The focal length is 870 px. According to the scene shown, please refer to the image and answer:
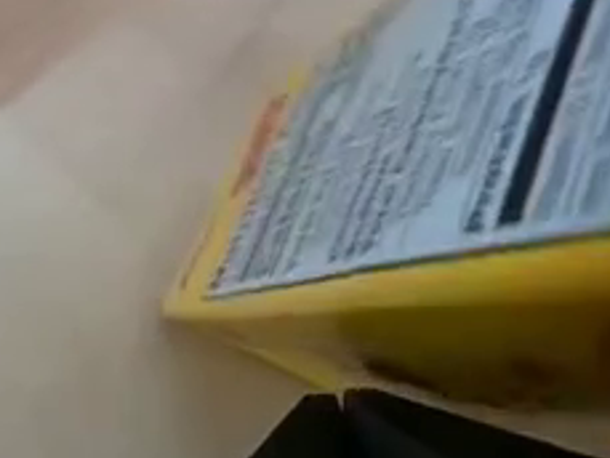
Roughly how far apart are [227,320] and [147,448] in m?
0.025

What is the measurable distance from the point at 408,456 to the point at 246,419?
0.177 feet

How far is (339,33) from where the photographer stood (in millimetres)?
182

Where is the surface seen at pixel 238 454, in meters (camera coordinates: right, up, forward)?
(-0.010, -0.034, 0.129)

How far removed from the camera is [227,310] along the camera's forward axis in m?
0.112

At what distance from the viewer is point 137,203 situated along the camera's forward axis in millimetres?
138

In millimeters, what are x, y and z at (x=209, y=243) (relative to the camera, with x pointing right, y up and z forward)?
(-15, -2, 134)

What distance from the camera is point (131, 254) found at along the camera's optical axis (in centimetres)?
13.4

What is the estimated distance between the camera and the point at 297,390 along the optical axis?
138mm

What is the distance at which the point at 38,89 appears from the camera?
13.8cm

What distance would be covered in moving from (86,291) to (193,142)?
0.116 feet

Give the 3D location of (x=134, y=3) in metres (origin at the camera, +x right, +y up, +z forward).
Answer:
(-0.031, 0.040, 0.156)

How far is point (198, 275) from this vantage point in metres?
0.128

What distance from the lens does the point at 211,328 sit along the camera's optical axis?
12.4 centimetres

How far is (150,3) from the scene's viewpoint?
15.7 centimetres
